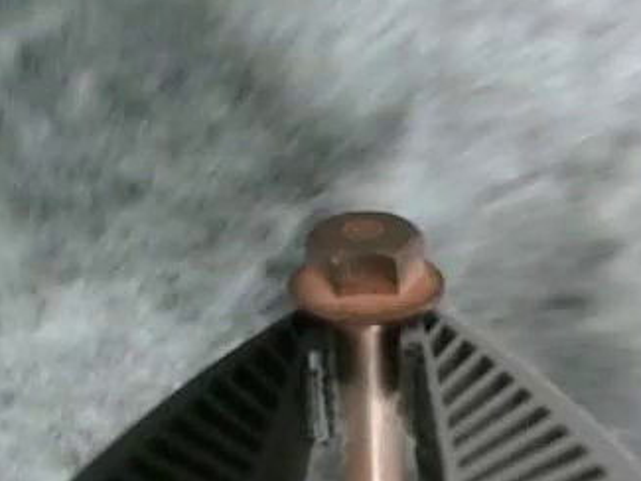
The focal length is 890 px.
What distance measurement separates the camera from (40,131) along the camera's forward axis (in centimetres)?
13.6

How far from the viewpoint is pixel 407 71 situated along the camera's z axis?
0.460 feet

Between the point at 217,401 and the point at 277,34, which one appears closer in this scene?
the point at 217,401

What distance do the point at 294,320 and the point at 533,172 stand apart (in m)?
0.051

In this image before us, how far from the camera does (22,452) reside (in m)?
0.147

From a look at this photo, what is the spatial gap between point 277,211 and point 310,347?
0.033 meters

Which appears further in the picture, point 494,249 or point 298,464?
point 494,249

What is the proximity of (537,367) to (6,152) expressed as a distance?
0.093 metres

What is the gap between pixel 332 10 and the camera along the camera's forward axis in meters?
0.137

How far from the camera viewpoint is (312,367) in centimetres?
11.4

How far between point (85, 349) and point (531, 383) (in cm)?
7.4

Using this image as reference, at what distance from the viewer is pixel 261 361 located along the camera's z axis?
117 millimetres

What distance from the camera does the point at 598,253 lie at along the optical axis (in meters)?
0.150

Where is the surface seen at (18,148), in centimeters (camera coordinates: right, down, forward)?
(-4.5, -1.4, 13.6)

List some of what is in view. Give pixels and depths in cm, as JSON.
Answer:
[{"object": "copper-coloured bolt", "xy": [371, 476], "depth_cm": 12.6}]

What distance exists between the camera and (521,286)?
0.150m

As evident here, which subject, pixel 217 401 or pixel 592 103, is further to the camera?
pixel 592 103

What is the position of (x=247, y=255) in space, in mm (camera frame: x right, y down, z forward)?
(-12, 2, 144)
